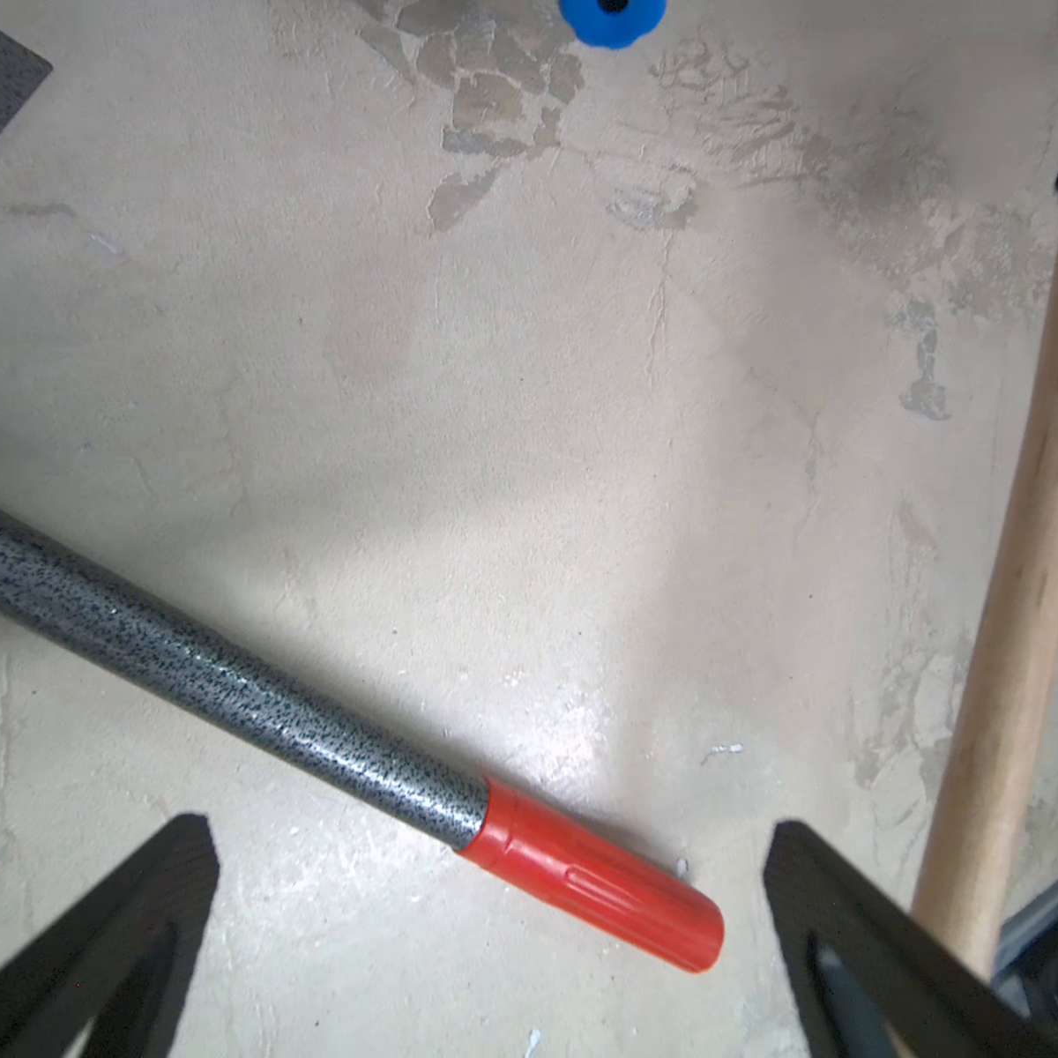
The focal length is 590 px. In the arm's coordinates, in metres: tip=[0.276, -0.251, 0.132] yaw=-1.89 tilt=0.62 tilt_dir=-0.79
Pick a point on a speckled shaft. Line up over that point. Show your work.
Speckled shaft: at (51, 604)
Going straight down, the gripper lands at: (395, 698)
Offset right in the picture ≈ -0.093 m
Offset up in the picture ≈ 0.033 m
Picture right, in the arm's axes = (cos(yaw), sin(yaw)) = (cos(-1.89), sin(-1.89)) = (-0.314, -0.949)
Picture up, in the arm's axes = (-sin(yaw), cos(yaw)) = (0.949, -0.314)
Move = offset right × picture right + offset up × picture up = -0.093 × (-0.314, -0.949) + 0.033 × (0.949, -0.314) = (0.061, 0.078) m
Target = tip + move = (0.276, -0.251) + (0.061, 0.078) = (0.337, -0.173) m
Distance to move = √(0.061² + 0.078²) = 0.099 m
Lined up before the move (within 0.02 m)? 0.099 ≥ 0.02, so no
